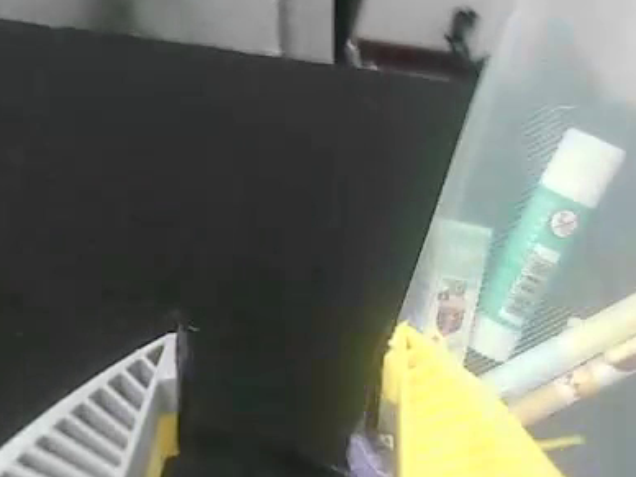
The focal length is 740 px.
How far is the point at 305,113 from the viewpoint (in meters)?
0.450

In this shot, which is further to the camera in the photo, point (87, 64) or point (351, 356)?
point (87, 64)

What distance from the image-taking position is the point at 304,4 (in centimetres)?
57.9

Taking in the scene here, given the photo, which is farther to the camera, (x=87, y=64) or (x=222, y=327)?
(x=87, y=64)

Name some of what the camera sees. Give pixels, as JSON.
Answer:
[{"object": "green-and-white tube", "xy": [545, 245]}]

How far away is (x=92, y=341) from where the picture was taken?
0.303 metres

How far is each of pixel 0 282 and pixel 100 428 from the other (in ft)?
0.778

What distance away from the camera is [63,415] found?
10.0 cm

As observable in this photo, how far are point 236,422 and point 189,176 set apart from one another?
148 mm

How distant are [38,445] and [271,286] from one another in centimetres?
25.1

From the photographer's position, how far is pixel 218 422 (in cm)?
28.9

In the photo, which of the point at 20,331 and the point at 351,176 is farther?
the point at 351,176

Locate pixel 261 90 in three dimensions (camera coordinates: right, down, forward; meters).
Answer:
(-0.035, -0.091, 0.458)

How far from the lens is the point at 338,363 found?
32.2cm

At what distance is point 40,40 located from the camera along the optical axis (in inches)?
17.63

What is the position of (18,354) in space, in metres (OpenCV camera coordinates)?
(-0.119, 0.046, 0.291)

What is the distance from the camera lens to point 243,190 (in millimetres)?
389
